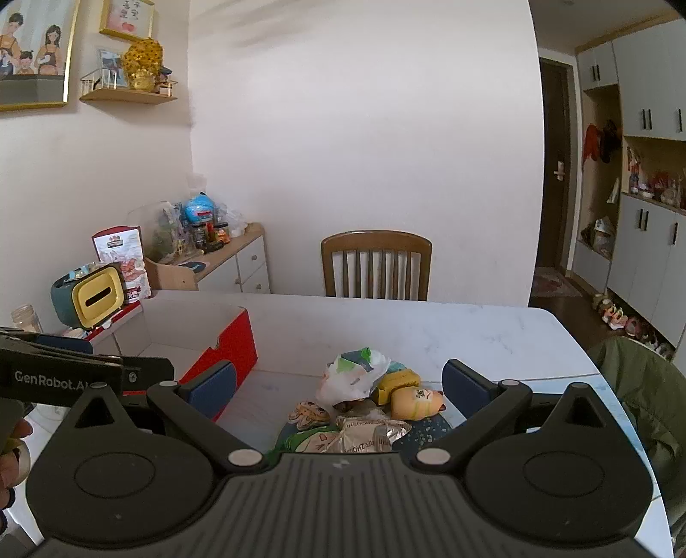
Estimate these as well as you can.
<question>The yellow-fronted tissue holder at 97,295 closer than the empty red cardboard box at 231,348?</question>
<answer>no</answer>
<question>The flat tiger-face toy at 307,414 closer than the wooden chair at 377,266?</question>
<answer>yes</answer>
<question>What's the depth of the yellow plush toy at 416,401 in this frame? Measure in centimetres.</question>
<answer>It's roughly 39.9 centimetres from the lens.</answer>
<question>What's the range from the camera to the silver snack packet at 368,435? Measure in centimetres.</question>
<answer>Approximately 31.3 centimetres.</answer>
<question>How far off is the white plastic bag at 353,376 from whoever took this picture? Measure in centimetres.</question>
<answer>I'd estimate 39.6 centimetres.</answer>
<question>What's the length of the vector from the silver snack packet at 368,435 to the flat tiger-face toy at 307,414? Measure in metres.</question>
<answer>Roughly 0.119 metres in a straight line.</answer>
